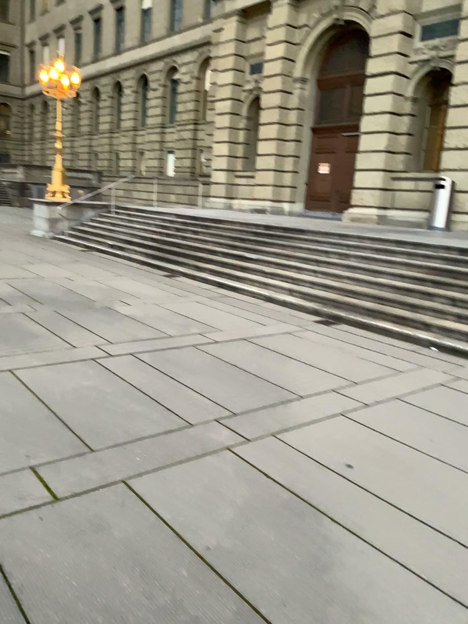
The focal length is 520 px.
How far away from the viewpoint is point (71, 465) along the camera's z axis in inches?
118

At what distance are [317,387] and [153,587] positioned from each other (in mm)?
2852

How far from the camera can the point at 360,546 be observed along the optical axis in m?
2.50

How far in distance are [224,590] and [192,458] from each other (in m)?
1.13

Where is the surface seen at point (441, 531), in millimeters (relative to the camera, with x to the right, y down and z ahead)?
(1082, 1177, 2691)

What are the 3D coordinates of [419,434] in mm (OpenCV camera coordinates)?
(1400, 968, 3891)

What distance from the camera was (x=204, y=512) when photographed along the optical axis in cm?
266

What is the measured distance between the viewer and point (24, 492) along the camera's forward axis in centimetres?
270

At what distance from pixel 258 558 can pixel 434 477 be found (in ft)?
4.80

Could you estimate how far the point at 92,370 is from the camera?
461cm

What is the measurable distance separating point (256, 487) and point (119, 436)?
102 cm

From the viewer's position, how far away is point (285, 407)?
4184 mm

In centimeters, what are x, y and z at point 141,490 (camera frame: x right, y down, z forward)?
(-50, 100, 281)

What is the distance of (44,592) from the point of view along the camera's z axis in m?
2.03

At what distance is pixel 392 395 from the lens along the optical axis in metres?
4.69

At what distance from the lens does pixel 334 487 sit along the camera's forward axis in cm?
302

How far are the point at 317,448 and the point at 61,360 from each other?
99.6 inches
